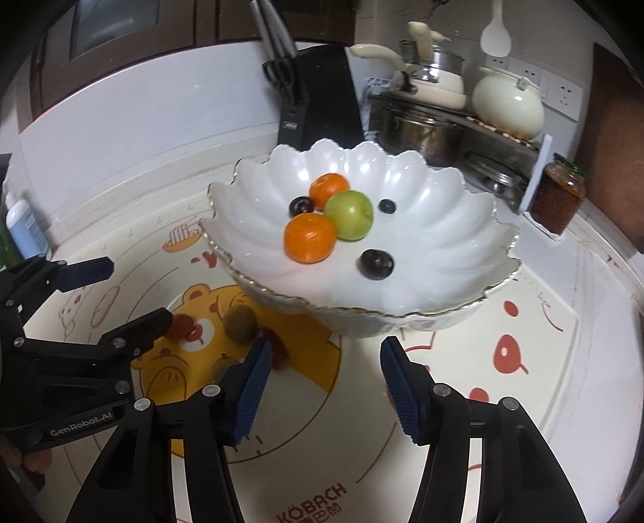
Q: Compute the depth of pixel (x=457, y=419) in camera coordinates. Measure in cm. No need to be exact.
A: Roughly 6 centimeters.
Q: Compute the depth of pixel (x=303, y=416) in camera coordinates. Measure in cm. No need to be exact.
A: Roughly 14 centimeters.
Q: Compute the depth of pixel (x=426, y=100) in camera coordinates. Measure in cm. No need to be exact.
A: Roughly 37 centimeters.
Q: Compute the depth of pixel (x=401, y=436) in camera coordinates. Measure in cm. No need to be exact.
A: Roughly 13 centimeters.
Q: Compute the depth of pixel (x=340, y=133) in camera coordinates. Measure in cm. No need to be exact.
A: Roughly 41 centimeters.
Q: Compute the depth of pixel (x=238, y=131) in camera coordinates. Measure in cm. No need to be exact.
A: Roughly 40 centimeters.
